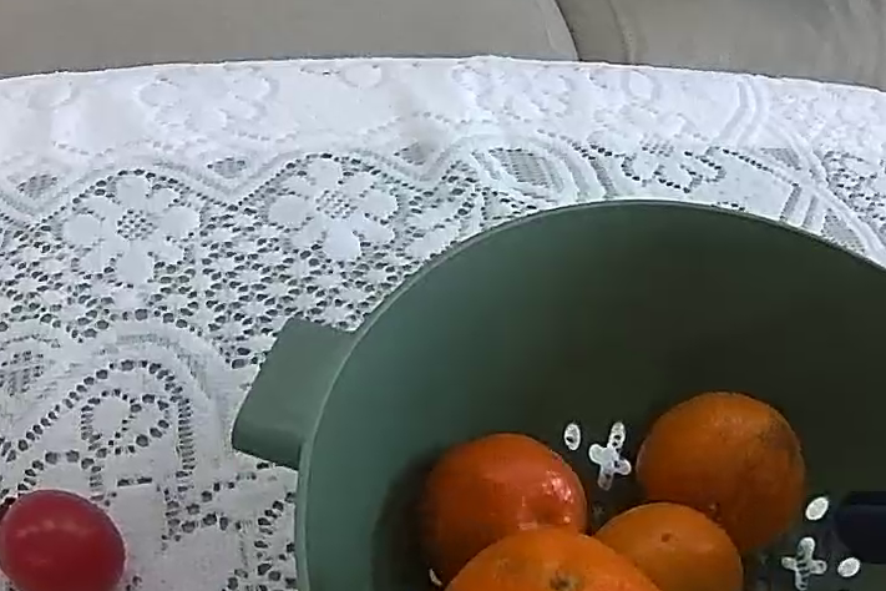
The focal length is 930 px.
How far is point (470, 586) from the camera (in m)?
0.143
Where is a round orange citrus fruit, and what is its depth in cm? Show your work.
Pixel: (492, 488)
Endpoints: (419, 525), (571, 468)
Size in pixels = √((571 - 419)² + (525 - 468)²) = 162 px
Real size ≈ 4.0 cm
Depth = focal length × real size / size in pixels = 930 × 4.0 / 162 = 23.0 cm
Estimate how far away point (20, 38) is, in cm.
36.5
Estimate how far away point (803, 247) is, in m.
0.248
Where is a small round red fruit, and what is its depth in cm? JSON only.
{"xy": [56, 544], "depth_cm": 20.2}
